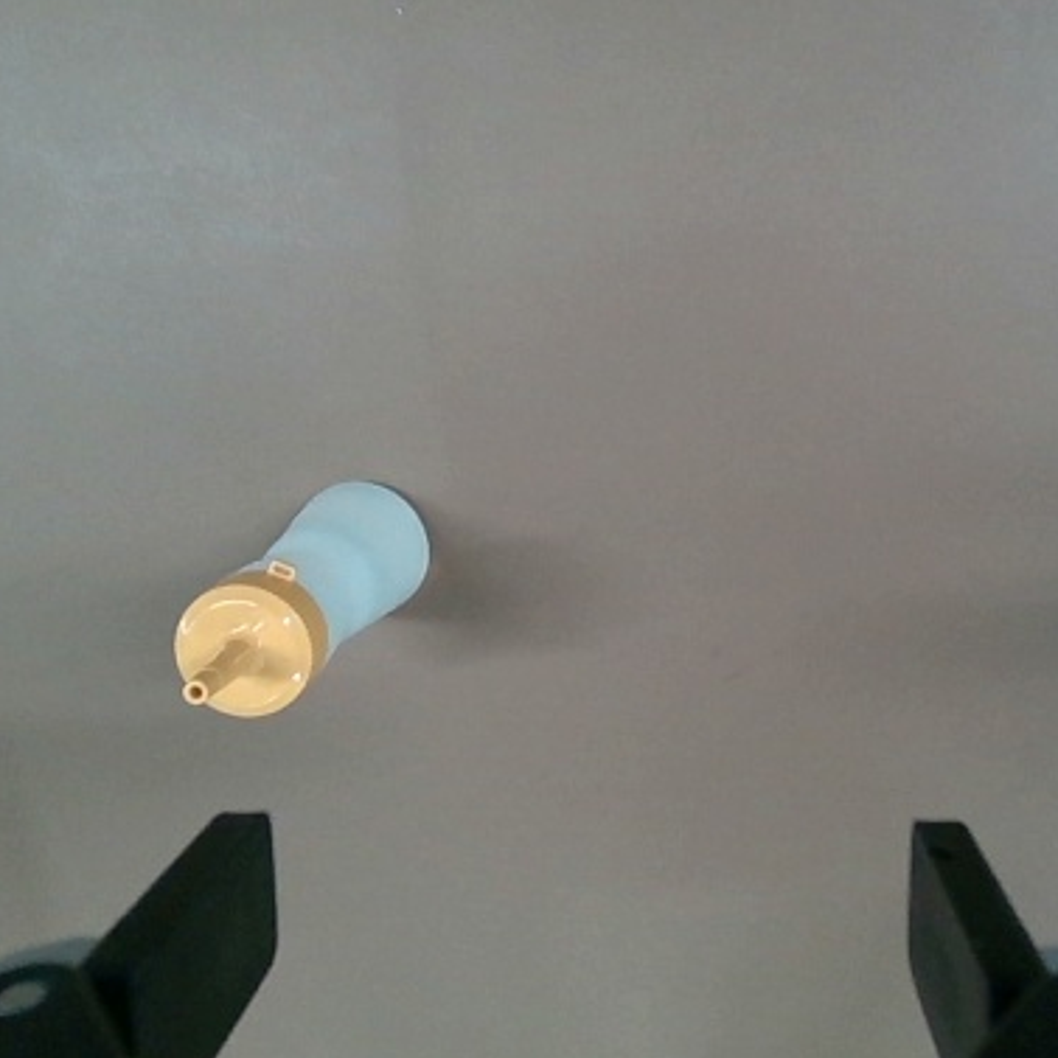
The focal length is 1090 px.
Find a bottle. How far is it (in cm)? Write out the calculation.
Pixel: (349, 557)
Edge pixels: (261, 561), (335, 645)
Apparent size = sqrt((335 - 261)^2 + (645 - 561)^2) = 112 px
Actual size: about 4.4 cm
Depth = focal length * actual size / apparent size = 1090 * 4.4 / 112 = 42.8 cm
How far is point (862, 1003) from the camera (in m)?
0.601
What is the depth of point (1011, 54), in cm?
51.7
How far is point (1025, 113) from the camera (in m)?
0.522
